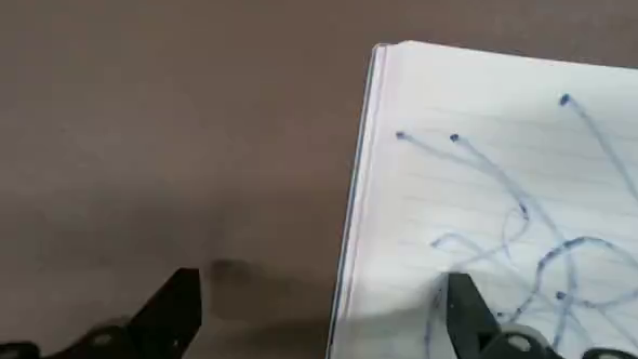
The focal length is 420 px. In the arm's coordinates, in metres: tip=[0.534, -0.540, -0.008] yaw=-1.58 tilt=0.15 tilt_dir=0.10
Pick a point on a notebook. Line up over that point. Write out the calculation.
Notebook: at (530, 175)
Where the gripper would land: (325, 277)
Error right in the image ≈ 0.072 m
Error up in the image ≈ 0.039 m
Image right, in the arm's axes = (cos(yaw), sin(yaw)) = (cos(-1.58), sin(-1.58)) = (-0.009, -1.000)
Image up, in the arm's axes = (-sin(yaw), cos(yaw)) = (1.000, -0.009)
Move = error right * image right + error up * image up = 0.072 * (-0.009, -1.000) + 0.039 * (1.000, -0.009) = (0.038, -0.072) m
Goal = tip + move = (0.534, -0.540) + (0.038, -0.072) = (0.572, -0.612) m
Distance to move = sqrt(0.038^2 + (-0.072)^2) = 0.081 m
Already lined up (within 0.02 m)? 0.081 >= 0.02, so no
